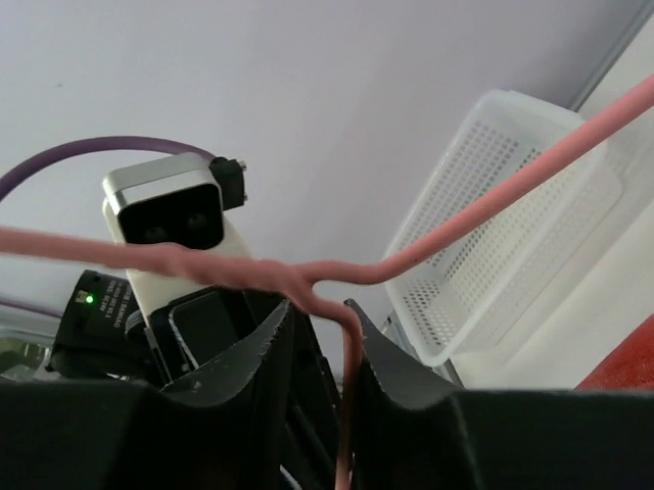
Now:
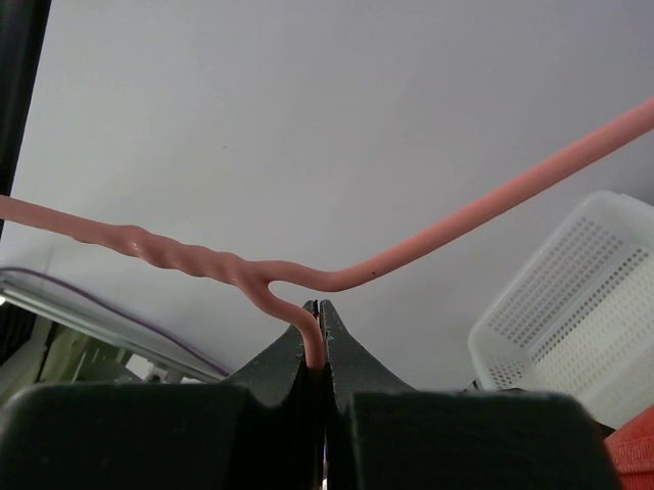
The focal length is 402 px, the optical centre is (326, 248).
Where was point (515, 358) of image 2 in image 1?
[428, 278]
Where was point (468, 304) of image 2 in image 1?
[377, 231]
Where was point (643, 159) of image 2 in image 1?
[530, 52]
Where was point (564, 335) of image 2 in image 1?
[471, 247]
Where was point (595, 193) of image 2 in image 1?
[486, 94]
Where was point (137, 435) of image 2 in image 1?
on the gripper
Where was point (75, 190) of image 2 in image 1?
out of view
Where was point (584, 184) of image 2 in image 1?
[475, 85]
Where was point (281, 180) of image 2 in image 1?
[140, 117]
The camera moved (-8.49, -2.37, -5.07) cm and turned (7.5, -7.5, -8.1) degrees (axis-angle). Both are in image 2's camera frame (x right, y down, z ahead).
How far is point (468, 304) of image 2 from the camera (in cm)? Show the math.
Same point in image 1: (377, 231)
Lens distortion: small
Without the rotation = (377, 231) rotated by (-7.5, 7.5, 8.1) degrees = (430, 295)
Parallax in x = 430 - 468 = -38 px
Pixels from centre = 430 - 326 = 104 px
Depth = (focal length * move right - pixels from centre * move ahead) / parallax = (402 * (-8.49) - 104 * (-5.07)) / (-38) = (-3412.98 - (-527.28)) / (-38) = -2885.7 / (-38) = 75.9 cm
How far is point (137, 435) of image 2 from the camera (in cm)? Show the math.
Same point in image 1: it moves with the camera, so can't triangulate
Depth: about 3.1 cm
